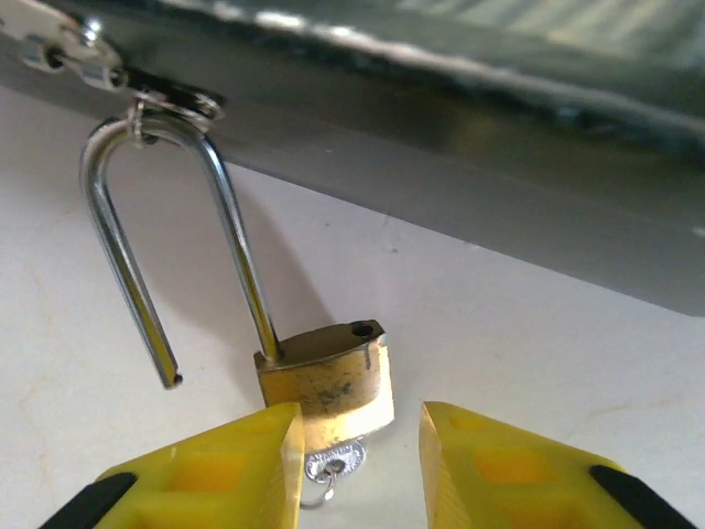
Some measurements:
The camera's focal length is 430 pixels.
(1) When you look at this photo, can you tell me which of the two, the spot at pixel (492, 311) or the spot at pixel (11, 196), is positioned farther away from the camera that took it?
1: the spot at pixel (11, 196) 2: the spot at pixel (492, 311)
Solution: 1
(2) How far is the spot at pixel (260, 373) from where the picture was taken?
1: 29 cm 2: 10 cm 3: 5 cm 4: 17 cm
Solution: 2
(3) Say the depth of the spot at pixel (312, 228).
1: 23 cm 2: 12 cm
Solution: 2
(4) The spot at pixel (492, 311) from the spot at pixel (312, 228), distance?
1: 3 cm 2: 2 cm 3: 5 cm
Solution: 3
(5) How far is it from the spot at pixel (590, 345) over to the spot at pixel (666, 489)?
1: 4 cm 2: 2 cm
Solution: 1
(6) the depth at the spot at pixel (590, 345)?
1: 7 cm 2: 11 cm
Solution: 2
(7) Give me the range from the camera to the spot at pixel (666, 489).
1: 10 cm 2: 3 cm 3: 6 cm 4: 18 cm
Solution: 1
